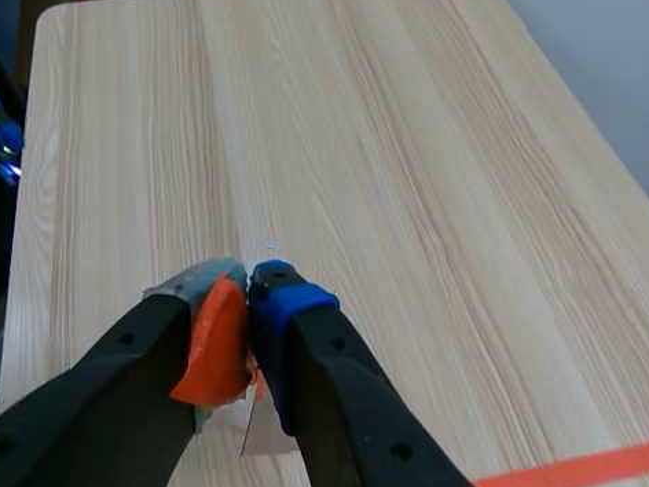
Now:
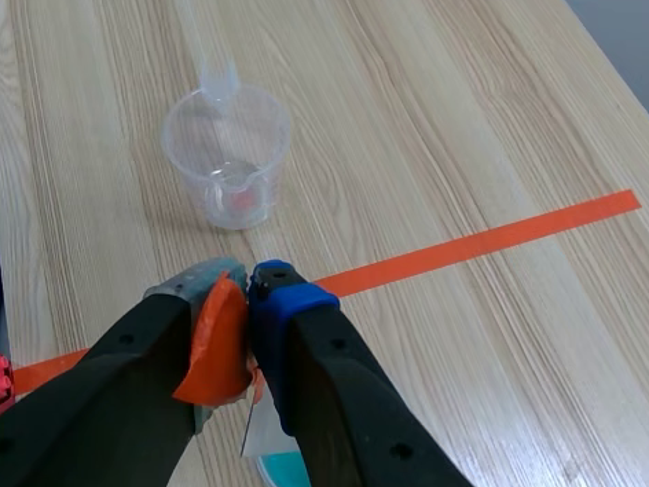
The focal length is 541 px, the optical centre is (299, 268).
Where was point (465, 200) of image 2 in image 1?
[528, 419]
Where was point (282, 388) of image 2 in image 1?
on the gripper
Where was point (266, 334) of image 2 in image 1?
on the gripper
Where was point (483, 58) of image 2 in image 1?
[551, 247]
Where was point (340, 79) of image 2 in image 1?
[393, 257]
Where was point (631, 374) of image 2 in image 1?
out of view
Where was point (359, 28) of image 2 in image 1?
[417, 201]
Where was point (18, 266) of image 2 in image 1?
hidden
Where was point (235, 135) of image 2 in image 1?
hidden
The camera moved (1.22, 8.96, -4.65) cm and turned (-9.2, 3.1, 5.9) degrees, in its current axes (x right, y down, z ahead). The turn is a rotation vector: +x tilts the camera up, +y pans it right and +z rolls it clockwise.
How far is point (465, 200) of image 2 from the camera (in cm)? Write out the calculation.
Same point in image 1: (528, 419)
Lens distortion: small
With the camera's turn undone = (528, 419) rotated by (9.2, -3.1, -5.9) degrees = (498, 305)
Shift in y = 305 - 200 = 105 px
Pixels from centre = 305 - 268 = 37 px
Depth = (focal length * move down - pixels from centre * move ahead) / shift = (541 * 8.96 - 37 * (-4.65)) / 105 = (4847.36 - (-172.05)) / 105 = 5019.41 / 105 = 47.8 cm
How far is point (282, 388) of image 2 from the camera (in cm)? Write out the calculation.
Same point in image 1: it moves with the camera, so can't triangulate
Depth by eye ~ 10.8 cm
